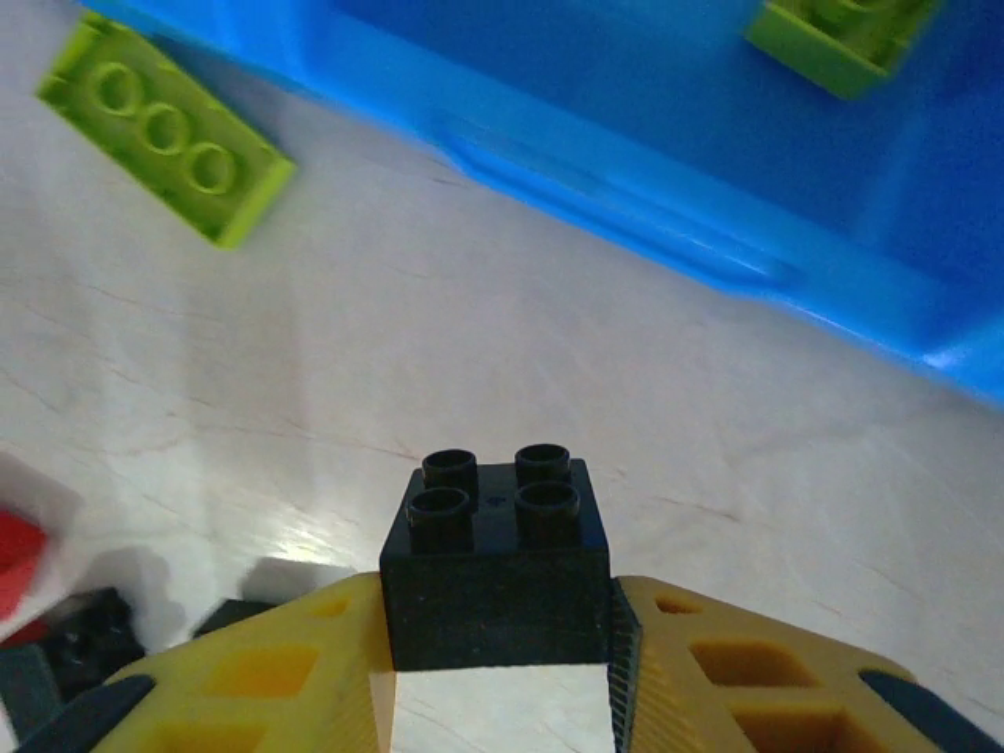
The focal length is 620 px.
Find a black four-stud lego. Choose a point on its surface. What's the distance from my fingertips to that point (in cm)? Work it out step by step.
Where the fingertips would meet: pixel (504, 611), depth ≈ 9.3 cm
Black four-stud lego: pixel (496, 557), depth ≈ 8.3 cm
Ahead = object depth - fingertip depth = 8.3 - 9.3 = -1.0 cm
Right of the fingertips ≈ -0.1 cm
Down from the fingertips ≈ -1.1 cm
Straight-line distance = √(ahead² + right² + down²) = √((-1.0)² + (-0.1)² + (-1.1)²) = 1.5 cm
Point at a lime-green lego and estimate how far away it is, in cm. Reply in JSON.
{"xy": [841, 30], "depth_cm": 13.8}
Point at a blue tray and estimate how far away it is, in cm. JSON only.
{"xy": [661, 206], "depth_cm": 11.5}
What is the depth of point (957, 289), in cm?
11.2
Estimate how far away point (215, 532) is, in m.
0.20
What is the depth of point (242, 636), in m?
0.07
